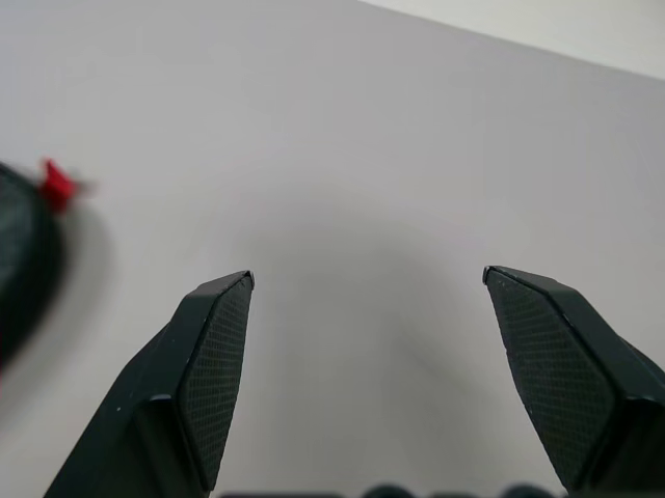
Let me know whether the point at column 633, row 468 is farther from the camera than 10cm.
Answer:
No
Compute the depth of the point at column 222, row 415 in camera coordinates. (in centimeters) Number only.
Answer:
7.6
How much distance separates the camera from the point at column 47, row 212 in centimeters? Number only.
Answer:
19.7
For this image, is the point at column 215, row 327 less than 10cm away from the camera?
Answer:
Yes
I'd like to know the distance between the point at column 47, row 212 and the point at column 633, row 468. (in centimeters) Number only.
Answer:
23.2
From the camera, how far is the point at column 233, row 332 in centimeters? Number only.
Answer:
8.5
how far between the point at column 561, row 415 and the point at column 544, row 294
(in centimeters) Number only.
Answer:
2.2
